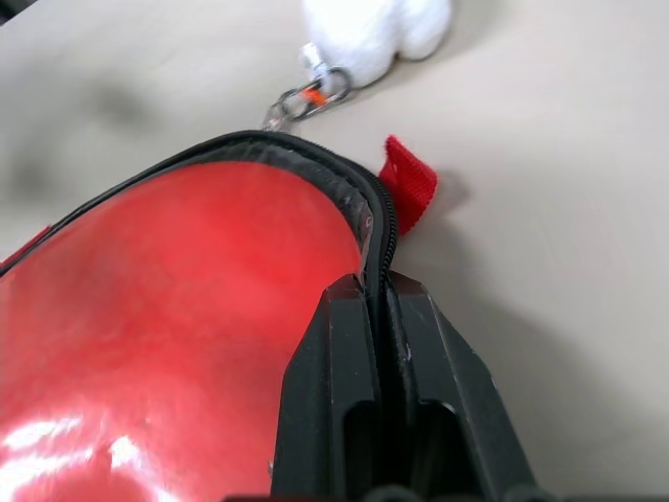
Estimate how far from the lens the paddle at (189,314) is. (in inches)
5.0

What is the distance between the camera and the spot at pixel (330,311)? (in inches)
2.9

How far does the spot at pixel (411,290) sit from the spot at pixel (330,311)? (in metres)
0.016

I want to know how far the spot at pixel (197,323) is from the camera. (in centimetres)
12.3

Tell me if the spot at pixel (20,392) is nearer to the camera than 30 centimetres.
Yep

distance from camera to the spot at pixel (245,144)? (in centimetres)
16.0

